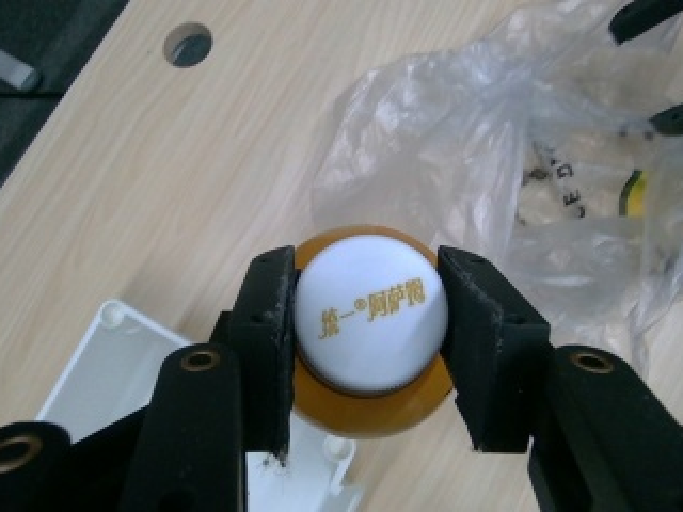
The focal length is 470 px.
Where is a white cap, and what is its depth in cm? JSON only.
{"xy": [372, 314], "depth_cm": 9.1}
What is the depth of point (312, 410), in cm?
9.7
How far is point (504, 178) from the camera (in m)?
0.281
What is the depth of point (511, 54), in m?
0.353
